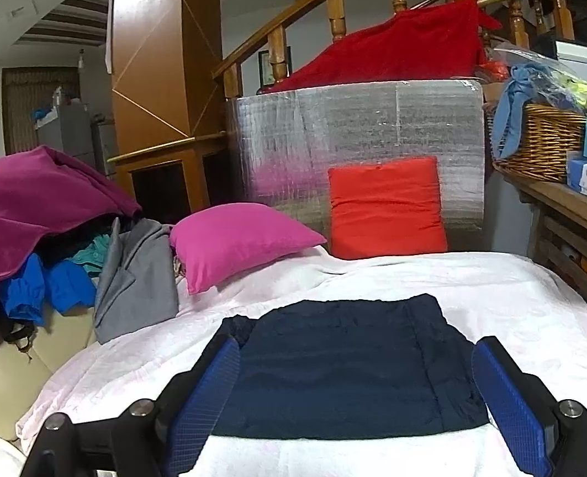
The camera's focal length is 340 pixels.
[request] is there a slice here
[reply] No.
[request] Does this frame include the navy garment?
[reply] Yes.
